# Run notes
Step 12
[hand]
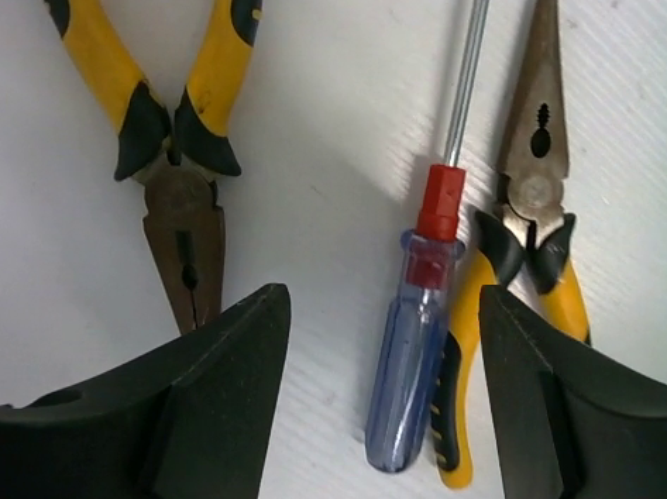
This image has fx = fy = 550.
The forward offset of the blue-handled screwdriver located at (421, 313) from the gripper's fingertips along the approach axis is 1.0 centimetres.
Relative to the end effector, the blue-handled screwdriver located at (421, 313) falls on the right.
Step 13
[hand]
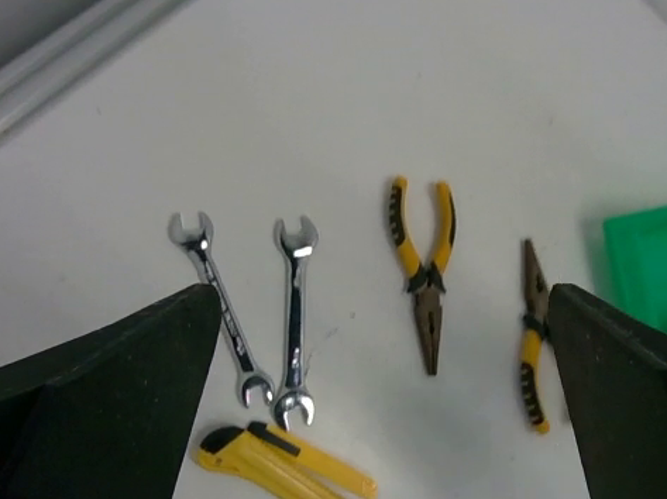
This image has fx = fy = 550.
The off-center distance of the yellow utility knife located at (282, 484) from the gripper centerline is 7.6 centimetres left.
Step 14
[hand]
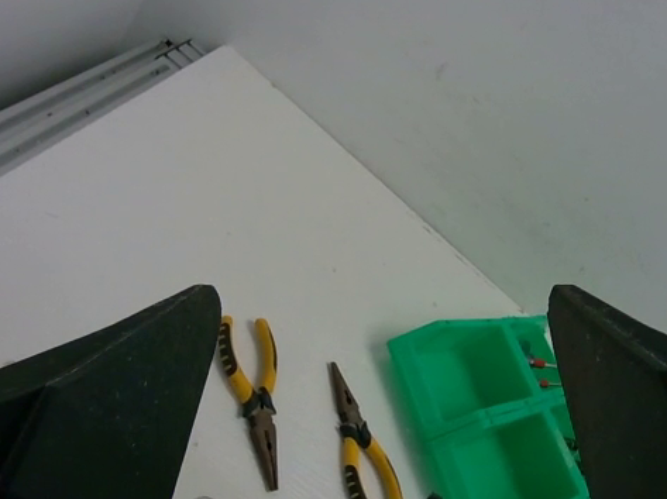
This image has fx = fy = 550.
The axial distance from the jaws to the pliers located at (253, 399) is 11.7 centimetres.
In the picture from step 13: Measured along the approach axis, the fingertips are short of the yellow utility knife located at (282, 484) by 2.2 centimetres.
